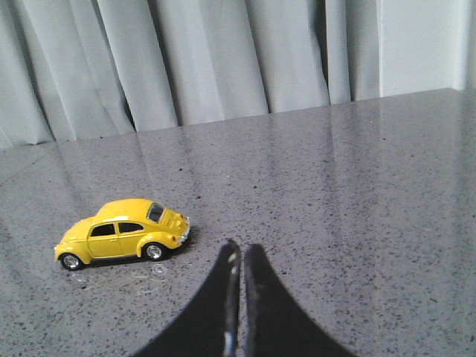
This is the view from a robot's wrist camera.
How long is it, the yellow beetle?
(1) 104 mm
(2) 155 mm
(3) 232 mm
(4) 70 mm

1

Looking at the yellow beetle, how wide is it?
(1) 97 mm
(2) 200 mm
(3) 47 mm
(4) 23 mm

3

